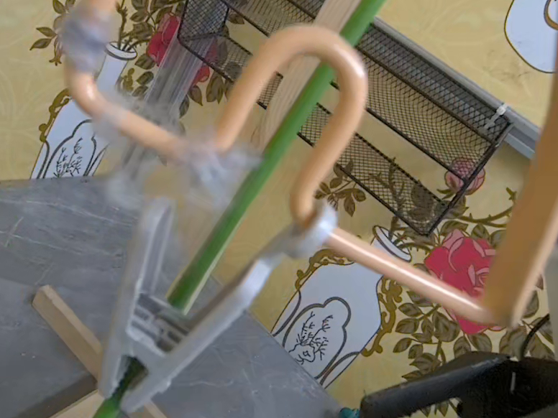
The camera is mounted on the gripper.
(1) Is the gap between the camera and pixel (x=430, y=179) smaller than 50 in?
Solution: yes
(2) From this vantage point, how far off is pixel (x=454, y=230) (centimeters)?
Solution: Its depth is about 65.2 cm.
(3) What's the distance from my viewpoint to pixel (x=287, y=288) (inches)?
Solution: 29.7 in.
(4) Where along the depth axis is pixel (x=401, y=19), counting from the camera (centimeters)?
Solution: Estimated at 65.8 cm.
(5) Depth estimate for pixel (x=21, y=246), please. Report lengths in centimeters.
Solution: The camera is 54.8 cm from pixel (x=21, y=246).
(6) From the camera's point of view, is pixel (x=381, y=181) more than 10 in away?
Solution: yes
